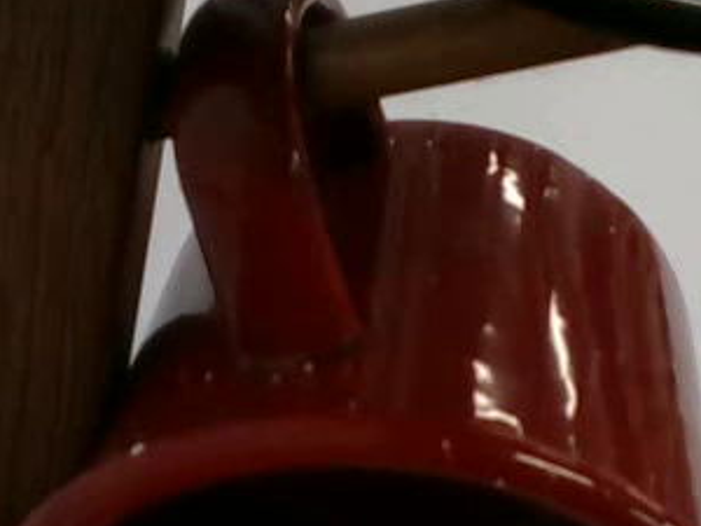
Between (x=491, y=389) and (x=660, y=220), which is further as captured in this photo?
(x=660, y=220)

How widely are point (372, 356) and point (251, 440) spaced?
0.018 meters

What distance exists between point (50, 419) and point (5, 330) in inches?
0.59

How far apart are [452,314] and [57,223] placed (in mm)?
48

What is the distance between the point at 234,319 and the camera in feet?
0.526

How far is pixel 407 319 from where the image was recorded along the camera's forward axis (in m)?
0.161

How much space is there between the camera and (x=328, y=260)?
0.158 metres

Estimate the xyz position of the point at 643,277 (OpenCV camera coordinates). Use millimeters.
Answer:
(41, 2, 196)

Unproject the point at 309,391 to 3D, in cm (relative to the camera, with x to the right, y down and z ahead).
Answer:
(-0.4, 1.4, 15.1)

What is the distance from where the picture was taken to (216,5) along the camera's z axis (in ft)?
0.543

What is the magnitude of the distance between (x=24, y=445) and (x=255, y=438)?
56 millimetres

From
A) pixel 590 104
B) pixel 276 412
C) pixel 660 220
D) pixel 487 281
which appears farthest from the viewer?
pixel 590 104

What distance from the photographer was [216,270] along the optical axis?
161mm

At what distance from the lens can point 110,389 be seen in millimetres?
187

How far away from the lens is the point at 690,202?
44.6cm

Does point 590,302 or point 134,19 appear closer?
point 134,19

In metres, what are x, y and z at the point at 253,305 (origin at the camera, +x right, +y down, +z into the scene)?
(-0.011, 0.005, 0.158)

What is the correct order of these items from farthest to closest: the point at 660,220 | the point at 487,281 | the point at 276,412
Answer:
the point at 660,220
the point at 487,281
the point at 276,412

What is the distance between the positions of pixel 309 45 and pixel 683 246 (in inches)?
11.26

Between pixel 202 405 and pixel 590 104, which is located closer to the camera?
pixel 202 405

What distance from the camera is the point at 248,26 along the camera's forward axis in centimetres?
16.0

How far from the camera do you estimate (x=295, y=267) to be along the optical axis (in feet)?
0.513
